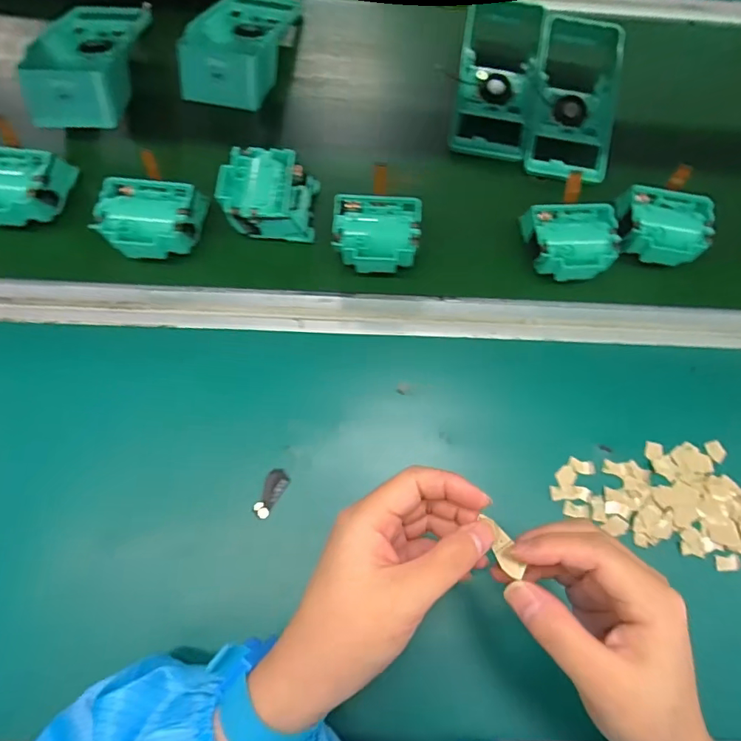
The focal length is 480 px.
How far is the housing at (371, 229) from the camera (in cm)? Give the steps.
Endpoints: (331, 233), (421, 233)
Real span ≈ 8.1 cm
Apparent span = 421 - 331 = 90 px
Depth = focal length * real span / apparent span = 480 * 8.1 / 90 = 43.2 cm
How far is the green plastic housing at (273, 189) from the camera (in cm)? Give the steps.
Endpoints: (213, 193), (318, 193)
Real span ≈ 9.8 cm
Apparent span = 318 - 213 = 105 px
Depth = focal length * real span / apparent span = 480 * 9.8 / 105 = 44.8 cm
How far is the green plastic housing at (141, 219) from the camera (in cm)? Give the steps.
Endpoints: (92, 215), (207, 215)
Real span ≈ 10.3 cm
Apparent span = 207 - 92 = 115 px
Depth = focal length * real span / apparent span = 480 * 10.3 / 115 = 43.0 cm
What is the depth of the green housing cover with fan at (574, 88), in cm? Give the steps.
Endpoints: (583, 16), (560, 180)
Real span ≈ 17.3 cm
Apparent span = sqrt((583 - 560)^2 + (180 - 16)^2) = 166 px
Depth = focal length * real span / apparent span = 480 * 17.3 / 166 = 50.0 cm
